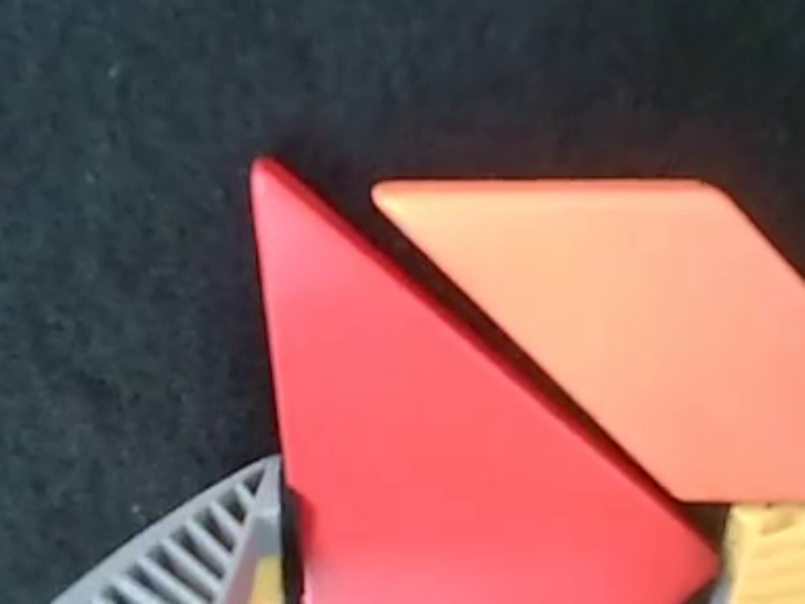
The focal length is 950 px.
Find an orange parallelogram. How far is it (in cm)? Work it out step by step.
Location: (684, 332)
Endpoints: (600, 424), (774, 248)
Size in the image = √((774 − 600)² + (424 − 248)²) = 247 px
Actual size ≈ 2.5 cm
Distance = focal length × actual size ÷ size in the image = 950 × 2.5 ÷ 247 = 9.6 cm
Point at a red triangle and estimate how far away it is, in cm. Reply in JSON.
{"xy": [432, 563], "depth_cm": 10.5}
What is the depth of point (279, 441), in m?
0.107
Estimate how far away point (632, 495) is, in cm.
10.3
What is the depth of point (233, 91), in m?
0.095
